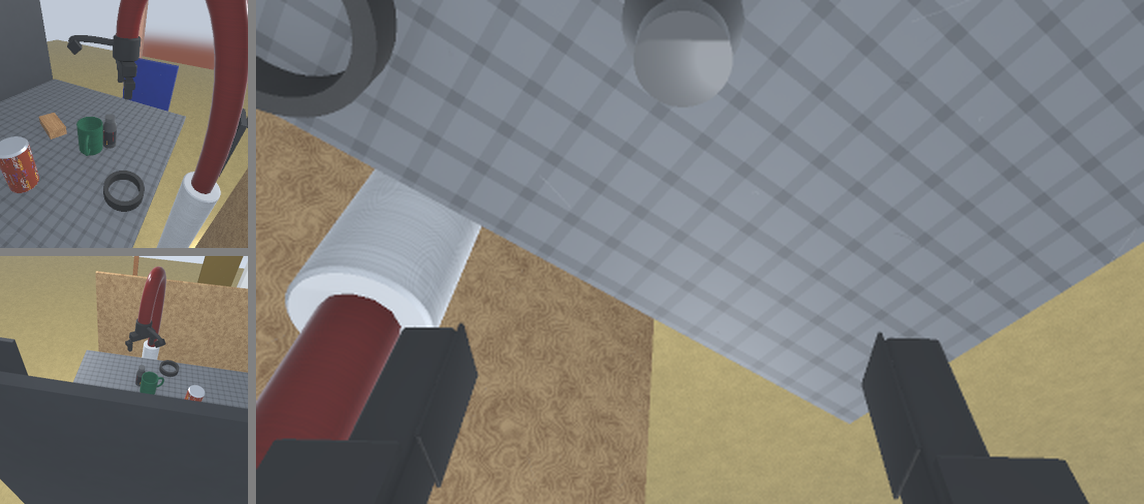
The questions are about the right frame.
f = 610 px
> So how far away from us is the bottle near 684,29 in this picture?
Options: 17.7 centimetres | 9.3 centimetres | 33.9 centimetres
17.7 centimetres
> Estimate how far pixel 561,497 lies from the bottle near 684,29 in the physical scene.
Options: 25.1 centimetres | 55.0 centimetres | 81.4 centimetres | 37.1 centimetres
55.0 centimetres
> Depth to pixel 561,497, please.
Options: 93.5 centimetres | 60.9 centimetres
60.9 centimetres
